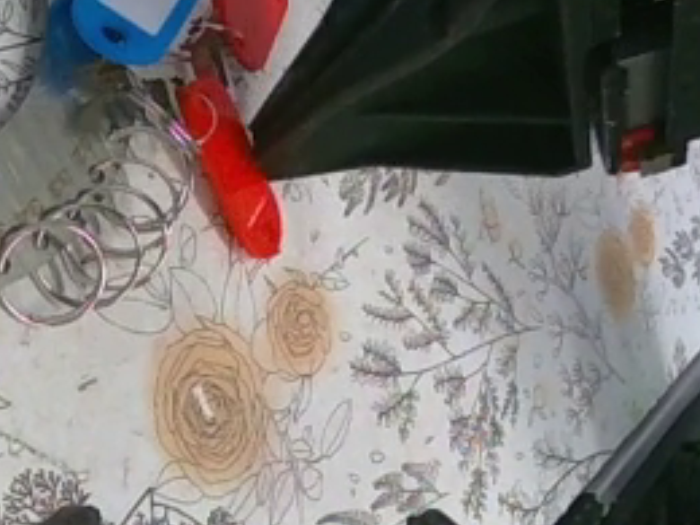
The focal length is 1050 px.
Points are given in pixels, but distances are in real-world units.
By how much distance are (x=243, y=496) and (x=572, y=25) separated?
133mm

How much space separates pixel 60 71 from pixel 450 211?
0.16 metres

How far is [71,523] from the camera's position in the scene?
136 mm

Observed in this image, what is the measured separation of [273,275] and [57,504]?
0.305 feet

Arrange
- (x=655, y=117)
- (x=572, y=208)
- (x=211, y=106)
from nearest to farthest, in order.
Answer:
(x=655, y=117)
(x=211, y=106)
(x=572, y=208)

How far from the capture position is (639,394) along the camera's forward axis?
469mm

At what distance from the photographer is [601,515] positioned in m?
0.41

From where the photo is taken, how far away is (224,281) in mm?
264

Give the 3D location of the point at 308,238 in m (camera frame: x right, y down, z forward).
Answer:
(-0.012, -0.006, 0.296)

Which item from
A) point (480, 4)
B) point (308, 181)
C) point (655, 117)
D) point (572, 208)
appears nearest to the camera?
point (480, 4)

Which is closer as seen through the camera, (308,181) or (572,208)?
(308,181)

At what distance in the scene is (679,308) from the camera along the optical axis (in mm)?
524

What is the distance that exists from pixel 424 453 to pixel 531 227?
120 mm

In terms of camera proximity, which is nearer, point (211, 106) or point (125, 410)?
point (125, 410)

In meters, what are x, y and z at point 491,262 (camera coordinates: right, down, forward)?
(0.049, 0.001, 0.379)

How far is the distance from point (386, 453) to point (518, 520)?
3.23 inches

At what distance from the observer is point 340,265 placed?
1.003 ft

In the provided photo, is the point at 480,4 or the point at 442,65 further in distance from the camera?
the point at 442,65

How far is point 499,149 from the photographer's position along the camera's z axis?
257 mm

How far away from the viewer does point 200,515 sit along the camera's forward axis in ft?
0.80

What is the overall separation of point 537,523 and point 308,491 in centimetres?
13.0

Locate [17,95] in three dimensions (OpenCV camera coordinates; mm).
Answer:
(-70, -35, 223)

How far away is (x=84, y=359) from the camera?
224mm
